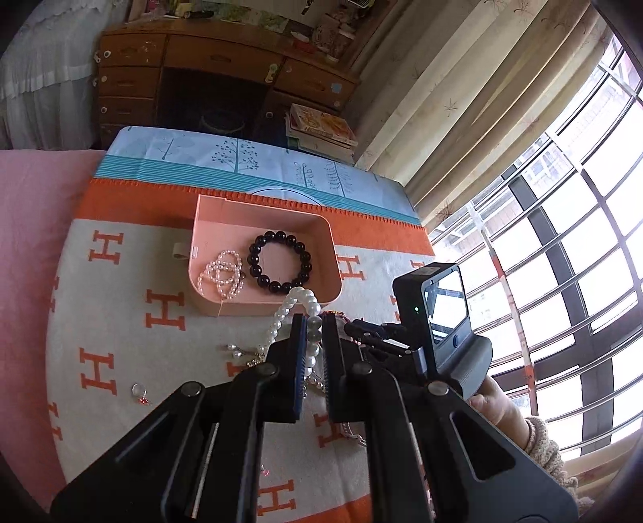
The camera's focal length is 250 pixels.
Which has the larger distance to the camera, the wooden dresser at x=193, y=81 or the pink tray at x=320, y=261?
The wooden dresser.
Please report the distance between the lens and the spot at x=344, y=113. In inches, please.
40.8 inches.
For this image, determine the depth of the spot at x=225, y=327. In inches, please.
10.1 inches.
Could you estimate how far the spot at x=200, y=297 is from the camera, in inches?
8.6 inches.
How far is the spot at x=185, y=303 from me, looking through this camera, in inches?
9.7 inches.
does the spot at x=240, y=385 sit further than 2 inches away from the lens
Reply YES or NO.
YES.
Which is at a greater distance from the camera, the spot at x=492, y=277 or the spot at x=167, y=263?
The spot at x=492, y=277.
I need the actual distance from the spot at x=344, y=113 to the wooden dresser at x=193, y=81, not the on-screen one. In inches, please.
28.7 inches.
